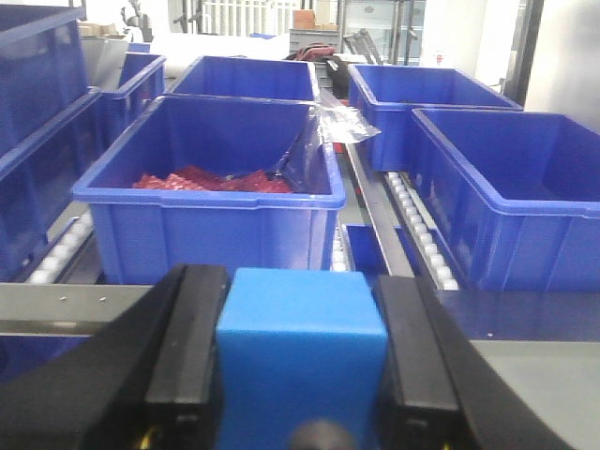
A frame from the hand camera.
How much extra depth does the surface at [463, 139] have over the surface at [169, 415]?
The additional distance from the camera to the surface at [463, 139], beyond the surface at [169, 415], is 956 millimeters.
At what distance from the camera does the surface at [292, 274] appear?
In this image, the depth of the surface at [292, 274] is roughly 111 millimeters.
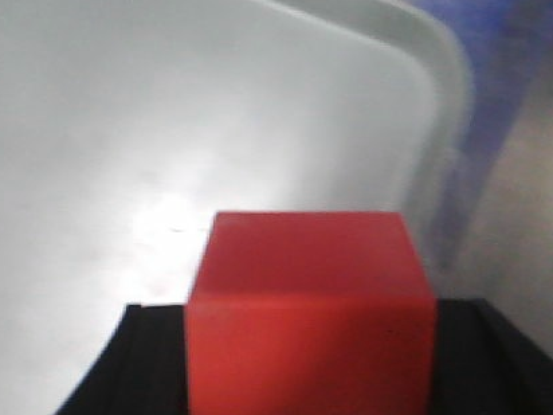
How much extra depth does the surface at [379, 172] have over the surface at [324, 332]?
The additional distance from the camera to the surface at [379, 172], beyond the surface at [324, 332], is 147 millimeters.
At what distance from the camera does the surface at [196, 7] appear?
In this image, the depth of the surface at [196, 7] is roughly 243 millimeters.
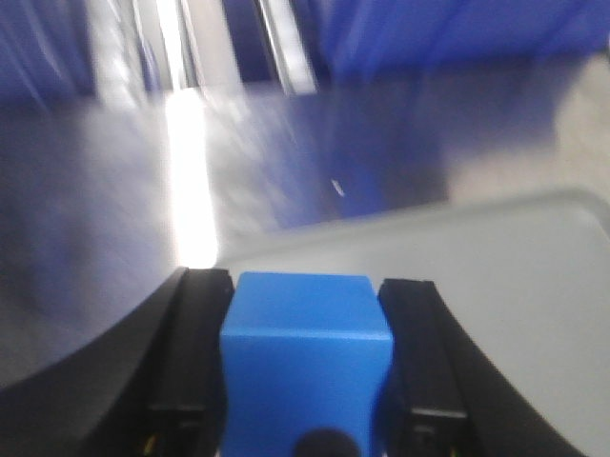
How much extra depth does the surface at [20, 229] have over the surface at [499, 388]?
The additional distance from the camera to the surface at [20, 229], beyond the surface at [499, 388], is 238 millimeters.
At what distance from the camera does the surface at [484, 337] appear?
In this image, the depth of the surface at [484, 337] is roughly 320 millimeters.
